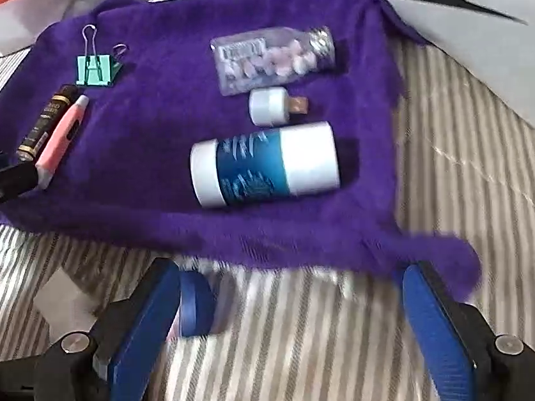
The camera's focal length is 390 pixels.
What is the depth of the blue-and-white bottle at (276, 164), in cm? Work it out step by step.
Physical size ≈ 7.5 cm
Endpoints: (191, 177), (337, 155)
Size in the image = √((337 - 191)² + (177 - 155)²) = 148 px
Distance from the camera = focal length · physical size / size in the image = 390 · 7.5 / 148 = 19.8 cm
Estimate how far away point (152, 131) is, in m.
0.265
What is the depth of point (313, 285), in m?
0.192
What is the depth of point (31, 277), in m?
0.215
